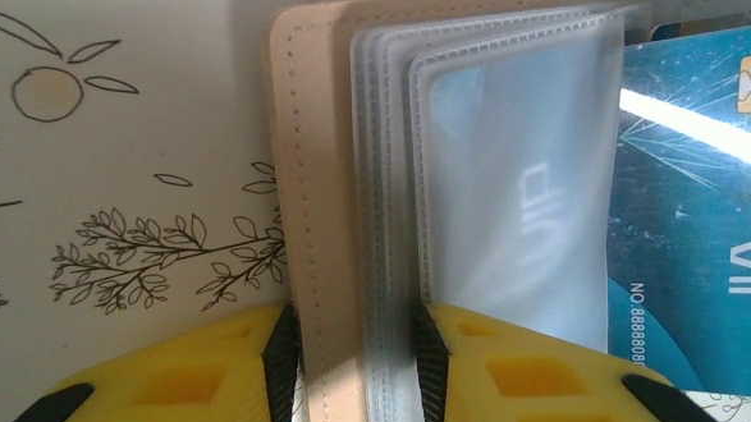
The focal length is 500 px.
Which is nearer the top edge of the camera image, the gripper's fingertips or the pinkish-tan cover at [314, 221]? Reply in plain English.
The pinkish-tan cover at [314, 221] is closer to the top edge than the gripper's fingertips.
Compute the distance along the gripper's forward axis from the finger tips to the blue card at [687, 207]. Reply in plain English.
Along where the gripper points, the separation between its tips and the blue card at [687, 207] is 1.6 centimetres.
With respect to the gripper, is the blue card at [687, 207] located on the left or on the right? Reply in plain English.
Compared with the jaws, the blue card at [687, 207] is off to the right.
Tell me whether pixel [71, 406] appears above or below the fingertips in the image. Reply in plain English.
In the image, pixel [71, 406] is below the fingertips.
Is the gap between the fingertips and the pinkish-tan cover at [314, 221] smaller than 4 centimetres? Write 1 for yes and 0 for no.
1
